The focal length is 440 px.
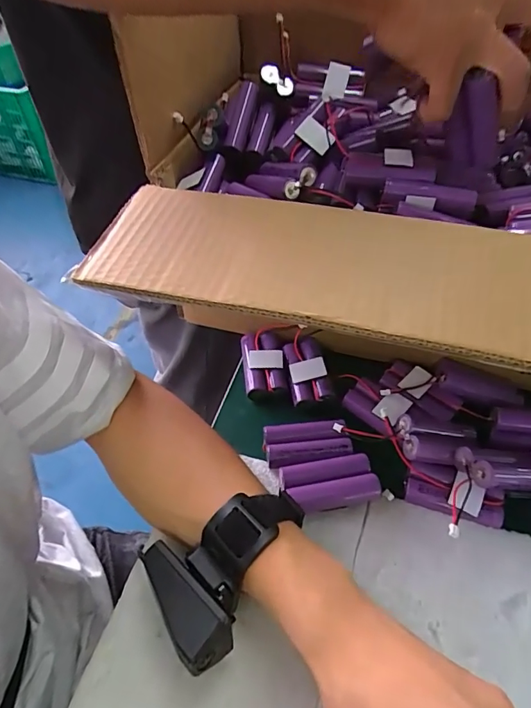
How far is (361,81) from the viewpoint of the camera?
0.427m

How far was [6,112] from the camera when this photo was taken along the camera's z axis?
1806 millimetres

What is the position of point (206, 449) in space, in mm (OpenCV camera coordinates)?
(-41, 67, 314)

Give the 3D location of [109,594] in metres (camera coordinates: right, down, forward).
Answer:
(-0.155, 0.239, 0.442)

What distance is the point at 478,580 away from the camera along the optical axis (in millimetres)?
283

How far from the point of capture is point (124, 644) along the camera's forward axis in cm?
27.0

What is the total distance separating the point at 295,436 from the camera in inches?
13.68

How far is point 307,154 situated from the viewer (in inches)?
14.69

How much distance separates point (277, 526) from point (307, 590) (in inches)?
1.59

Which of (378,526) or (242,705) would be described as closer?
(242,705)

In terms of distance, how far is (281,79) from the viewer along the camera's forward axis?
39.9cm

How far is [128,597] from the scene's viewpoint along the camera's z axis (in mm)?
286

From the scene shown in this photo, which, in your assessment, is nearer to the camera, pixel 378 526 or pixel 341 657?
pixel 341 657

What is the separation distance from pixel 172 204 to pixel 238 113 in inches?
5.19

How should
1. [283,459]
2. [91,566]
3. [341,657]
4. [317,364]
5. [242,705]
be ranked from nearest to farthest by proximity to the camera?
[341,657] → [242,705] → [283,459] → [317,364] → [91,566]

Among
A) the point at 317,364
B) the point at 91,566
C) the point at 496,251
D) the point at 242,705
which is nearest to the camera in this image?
the point at 242,705

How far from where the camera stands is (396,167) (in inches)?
12.96

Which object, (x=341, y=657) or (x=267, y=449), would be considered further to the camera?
(x=267, y=449)

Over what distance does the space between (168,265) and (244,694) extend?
1.004ft

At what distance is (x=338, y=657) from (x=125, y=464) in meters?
0.175

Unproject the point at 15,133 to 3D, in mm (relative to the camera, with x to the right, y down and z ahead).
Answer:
(-1054, -930, 1872)

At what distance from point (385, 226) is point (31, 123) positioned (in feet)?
6.513

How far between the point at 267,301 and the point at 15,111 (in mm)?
1948
